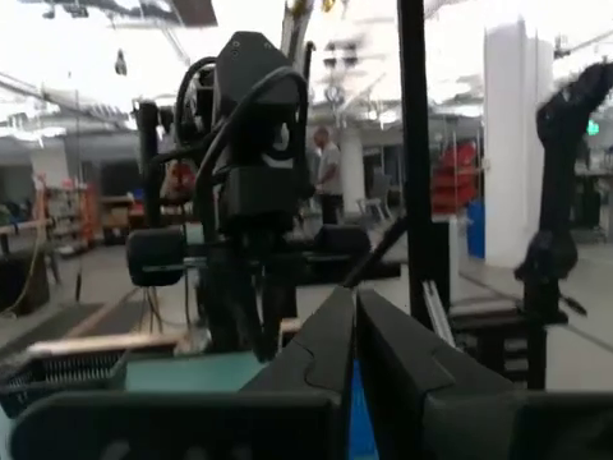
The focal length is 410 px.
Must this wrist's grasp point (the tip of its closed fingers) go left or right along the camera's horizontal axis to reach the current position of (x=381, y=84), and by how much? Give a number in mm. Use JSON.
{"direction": "right", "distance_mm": 830}

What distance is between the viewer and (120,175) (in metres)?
4.72

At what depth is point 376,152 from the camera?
15.500ft

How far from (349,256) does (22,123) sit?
5268 millimetres

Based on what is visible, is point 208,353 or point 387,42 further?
point 387,42

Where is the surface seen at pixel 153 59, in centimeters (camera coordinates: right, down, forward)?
(-166.9, -186.7, 456.3)

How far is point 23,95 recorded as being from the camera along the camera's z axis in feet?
14.55

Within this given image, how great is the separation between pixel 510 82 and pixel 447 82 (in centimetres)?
104.8

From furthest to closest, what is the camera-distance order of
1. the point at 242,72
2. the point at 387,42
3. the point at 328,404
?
the point at 387,42
the point at 242,72
the point at 328,404

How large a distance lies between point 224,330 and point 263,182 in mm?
497

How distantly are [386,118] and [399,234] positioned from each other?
423.2 cm

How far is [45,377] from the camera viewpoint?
67.0cm

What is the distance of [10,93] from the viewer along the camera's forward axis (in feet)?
14.46

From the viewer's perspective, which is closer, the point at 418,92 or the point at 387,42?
the point at 418,92

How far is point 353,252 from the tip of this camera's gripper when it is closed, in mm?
235

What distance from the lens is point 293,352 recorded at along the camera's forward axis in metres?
0.07

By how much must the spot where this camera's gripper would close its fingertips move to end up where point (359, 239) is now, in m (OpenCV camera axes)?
(0.031, -0.012, 0.233)

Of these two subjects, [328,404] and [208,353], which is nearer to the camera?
[328,404]

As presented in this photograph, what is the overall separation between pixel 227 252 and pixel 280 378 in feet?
0.83

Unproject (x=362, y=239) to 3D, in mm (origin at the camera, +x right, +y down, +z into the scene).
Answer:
(46, 8, 343)

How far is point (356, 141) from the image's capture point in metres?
4.68

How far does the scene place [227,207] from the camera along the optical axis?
296 millimetres

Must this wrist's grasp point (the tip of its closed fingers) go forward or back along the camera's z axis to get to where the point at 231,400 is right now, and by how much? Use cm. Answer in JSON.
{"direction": "back", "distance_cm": 7.5}

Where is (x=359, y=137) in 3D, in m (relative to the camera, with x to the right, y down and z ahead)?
(0.601, -1.046, 4.678)

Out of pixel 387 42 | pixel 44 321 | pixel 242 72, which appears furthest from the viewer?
pixel 387 42

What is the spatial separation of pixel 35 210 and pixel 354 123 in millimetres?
3555

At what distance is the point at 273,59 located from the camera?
0.30 metres
